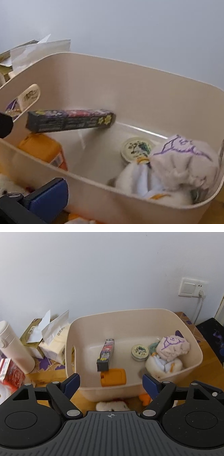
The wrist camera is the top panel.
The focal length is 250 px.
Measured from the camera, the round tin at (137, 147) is 364 mm away.
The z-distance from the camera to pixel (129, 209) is 201 mm.
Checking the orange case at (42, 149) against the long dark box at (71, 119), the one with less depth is the orange case.
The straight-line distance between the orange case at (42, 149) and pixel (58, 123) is 43 mm.
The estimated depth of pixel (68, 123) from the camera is 326 mm.
